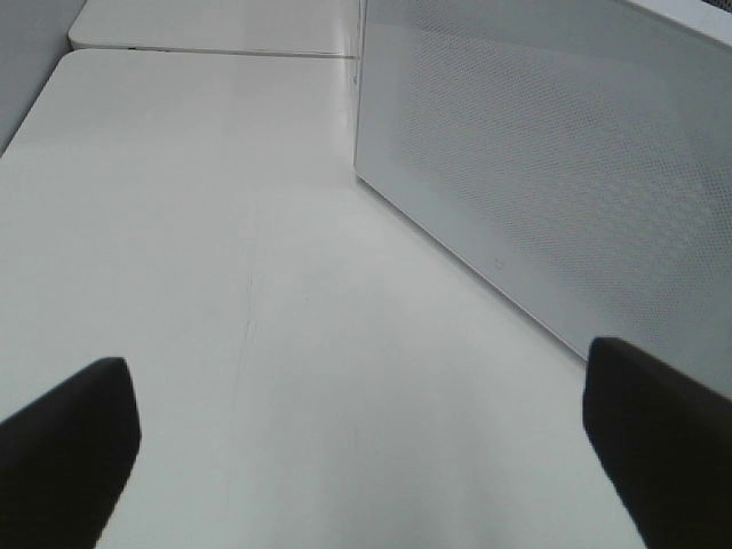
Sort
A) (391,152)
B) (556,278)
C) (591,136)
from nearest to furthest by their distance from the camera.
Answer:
1. (591,136)
2. (556,278)
3. (391,152)

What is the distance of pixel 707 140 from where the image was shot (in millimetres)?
283

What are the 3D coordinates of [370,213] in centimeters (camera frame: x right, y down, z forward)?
(0.6, -3.4, 53.4)

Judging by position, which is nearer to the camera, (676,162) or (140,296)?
(676,162)

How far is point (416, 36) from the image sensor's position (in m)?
0.405

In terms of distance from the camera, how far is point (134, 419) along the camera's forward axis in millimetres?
122

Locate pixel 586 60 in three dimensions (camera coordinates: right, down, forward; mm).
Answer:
(122, -104, 313)

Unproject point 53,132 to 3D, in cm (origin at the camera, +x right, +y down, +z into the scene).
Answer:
(-32.4, -12.3, 59.5)

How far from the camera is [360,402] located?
40.1 cm

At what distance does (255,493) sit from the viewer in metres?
0.355

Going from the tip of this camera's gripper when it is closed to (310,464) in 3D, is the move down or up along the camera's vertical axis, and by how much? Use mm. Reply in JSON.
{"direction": "down", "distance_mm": 108}

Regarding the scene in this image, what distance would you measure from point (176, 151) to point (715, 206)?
1.573ft

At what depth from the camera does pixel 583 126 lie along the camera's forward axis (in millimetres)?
333

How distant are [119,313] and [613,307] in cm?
36.3

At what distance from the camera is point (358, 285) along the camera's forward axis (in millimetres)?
474

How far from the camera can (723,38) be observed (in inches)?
10.07

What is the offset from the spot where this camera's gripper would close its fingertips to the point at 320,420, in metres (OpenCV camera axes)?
(-0.029, 0.086, 0.269)

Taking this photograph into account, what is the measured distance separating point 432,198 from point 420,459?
0.211 metres

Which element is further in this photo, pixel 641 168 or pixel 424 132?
pixel 424 132

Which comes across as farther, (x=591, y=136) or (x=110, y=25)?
(x=110, y=25)

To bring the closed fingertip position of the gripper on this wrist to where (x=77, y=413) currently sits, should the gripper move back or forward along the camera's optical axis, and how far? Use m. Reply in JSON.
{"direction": "back", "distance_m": 0.023}

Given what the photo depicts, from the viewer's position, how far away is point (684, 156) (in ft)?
0.968

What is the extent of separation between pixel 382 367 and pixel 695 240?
0.221 m

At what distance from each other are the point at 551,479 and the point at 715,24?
278mm

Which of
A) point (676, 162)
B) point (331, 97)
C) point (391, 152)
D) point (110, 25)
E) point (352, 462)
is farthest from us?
point (110, 25)

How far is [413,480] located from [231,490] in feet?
0.377

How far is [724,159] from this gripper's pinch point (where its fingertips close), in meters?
0.251
